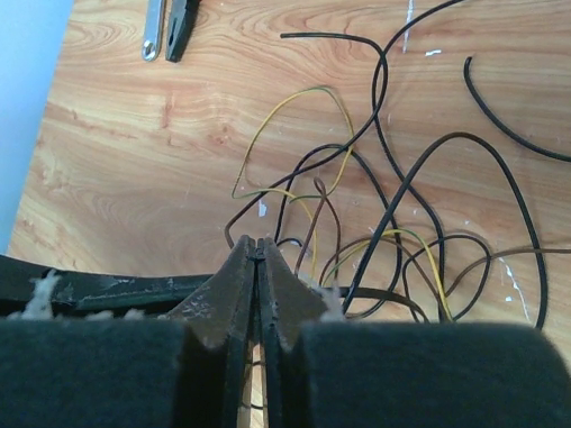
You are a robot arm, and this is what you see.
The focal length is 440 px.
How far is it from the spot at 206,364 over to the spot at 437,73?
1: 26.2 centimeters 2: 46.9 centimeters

1

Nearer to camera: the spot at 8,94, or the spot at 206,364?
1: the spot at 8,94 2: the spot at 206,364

2

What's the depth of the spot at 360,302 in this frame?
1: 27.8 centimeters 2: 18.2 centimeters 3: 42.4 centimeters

1

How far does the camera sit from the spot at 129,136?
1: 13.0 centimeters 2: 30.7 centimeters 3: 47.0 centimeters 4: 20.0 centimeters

3

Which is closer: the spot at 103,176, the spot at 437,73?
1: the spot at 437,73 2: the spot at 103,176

1

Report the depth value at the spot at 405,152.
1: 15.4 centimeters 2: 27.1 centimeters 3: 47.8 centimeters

2

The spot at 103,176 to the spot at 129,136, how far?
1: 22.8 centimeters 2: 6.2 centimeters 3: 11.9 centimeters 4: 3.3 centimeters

2

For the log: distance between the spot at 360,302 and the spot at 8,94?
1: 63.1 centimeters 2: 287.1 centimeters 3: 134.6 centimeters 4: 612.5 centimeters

1

